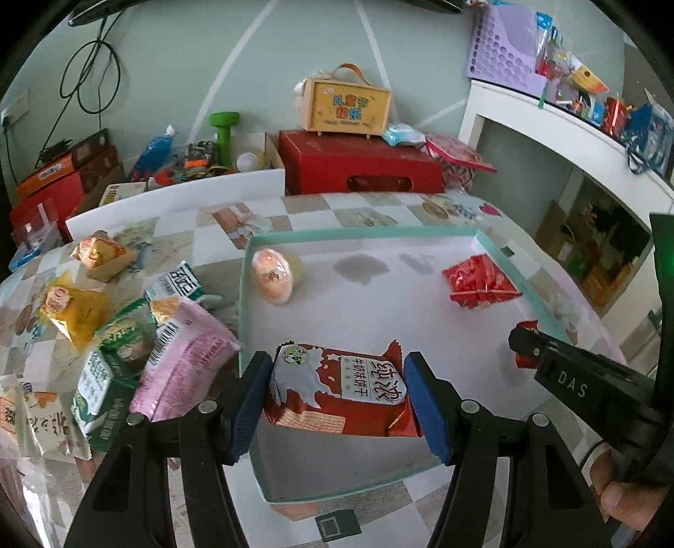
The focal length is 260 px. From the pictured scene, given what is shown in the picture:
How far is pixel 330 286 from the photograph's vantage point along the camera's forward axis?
0.25 metres

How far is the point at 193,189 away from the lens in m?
0.33

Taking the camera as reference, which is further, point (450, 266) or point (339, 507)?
point (450, 266)

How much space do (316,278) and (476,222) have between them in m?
0.29

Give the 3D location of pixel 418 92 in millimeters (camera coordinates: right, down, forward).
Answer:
(248, -593, 582)

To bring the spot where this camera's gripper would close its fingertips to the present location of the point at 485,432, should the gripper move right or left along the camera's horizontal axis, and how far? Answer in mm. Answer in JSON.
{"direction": "right", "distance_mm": 47}

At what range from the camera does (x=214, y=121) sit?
0.46 metres

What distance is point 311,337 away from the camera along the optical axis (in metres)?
0.21

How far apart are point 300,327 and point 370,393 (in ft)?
0.39

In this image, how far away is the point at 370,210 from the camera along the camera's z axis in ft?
1.18

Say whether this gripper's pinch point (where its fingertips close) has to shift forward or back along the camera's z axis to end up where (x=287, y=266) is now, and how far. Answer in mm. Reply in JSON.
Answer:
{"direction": "forward", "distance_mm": 74}

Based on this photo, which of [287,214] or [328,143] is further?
[328,143]

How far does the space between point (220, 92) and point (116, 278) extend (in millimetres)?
518

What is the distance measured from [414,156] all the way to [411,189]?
8.3cm

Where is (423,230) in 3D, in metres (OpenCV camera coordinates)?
(0.106, -0.072, 0.298)

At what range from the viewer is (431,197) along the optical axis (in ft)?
1.41

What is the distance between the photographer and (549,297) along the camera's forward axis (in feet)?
0.84

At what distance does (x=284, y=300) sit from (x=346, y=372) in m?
0.12

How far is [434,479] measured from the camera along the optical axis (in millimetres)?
134

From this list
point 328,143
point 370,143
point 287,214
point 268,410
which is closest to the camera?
point 268,410

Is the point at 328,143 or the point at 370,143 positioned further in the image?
the point at 370,143

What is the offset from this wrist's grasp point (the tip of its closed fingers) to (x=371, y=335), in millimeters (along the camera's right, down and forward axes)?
(30, 3, 84)

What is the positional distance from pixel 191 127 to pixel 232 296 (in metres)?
0.55

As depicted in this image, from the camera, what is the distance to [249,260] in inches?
9.13

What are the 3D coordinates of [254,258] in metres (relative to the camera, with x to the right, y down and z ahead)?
(-0.072, -0.028, 0.221)

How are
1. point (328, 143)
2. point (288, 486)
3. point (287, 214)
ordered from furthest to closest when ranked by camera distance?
point (328, 143) → point (287, 214) → point (288, 486)

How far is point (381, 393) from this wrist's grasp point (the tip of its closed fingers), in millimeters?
34
